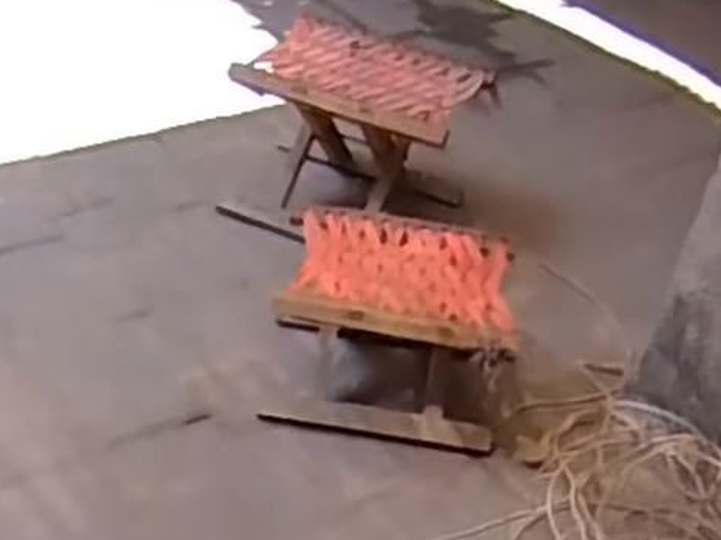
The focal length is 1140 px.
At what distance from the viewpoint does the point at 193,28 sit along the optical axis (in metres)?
2.38

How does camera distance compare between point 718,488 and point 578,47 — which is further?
point 578,47

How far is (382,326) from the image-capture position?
1296mm

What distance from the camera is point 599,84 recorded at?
2454 mm

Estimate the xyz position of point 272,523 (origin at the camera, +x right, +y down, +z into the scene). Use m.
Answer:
(-0.098, 0.280, 1.233)

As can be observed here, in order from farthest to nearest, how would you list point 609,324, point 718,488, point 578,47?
point 578,47, point 609,324, point 718,488

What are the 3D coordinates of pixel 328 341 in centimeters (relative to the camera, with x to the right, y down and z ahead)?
(-4.2, 9.1, 142.7)

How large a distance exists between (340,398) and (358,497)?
0.17m

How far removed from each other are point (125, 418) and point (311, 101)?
55.1 centimetres

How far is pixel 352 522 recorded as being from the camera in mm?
1268

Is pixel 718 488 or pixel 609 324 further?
pixel 609 324

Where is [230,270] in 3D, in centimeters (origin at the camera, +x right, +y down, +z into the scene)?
(-18.8, 0.2, 163.1)

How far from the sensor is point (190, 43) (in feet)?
7.51

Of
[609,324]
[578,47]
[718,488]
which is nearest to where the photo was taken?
[718,488]

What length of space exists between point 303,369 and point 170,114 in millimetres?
701

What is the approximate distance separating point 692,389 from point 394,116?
0.54 metres

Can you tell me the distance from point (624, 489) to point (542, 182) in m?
0.71

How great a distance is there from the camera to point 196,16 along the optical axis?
7.965ft

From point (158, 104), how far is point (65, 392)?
2.603 feet

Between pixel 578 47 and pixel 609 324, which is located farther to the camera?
pixel 578 47

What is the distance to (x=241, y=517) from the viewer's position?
4.041ft

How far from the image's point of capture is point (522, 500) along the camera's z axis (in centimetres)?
134.7

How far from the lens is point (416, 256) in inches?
55.63
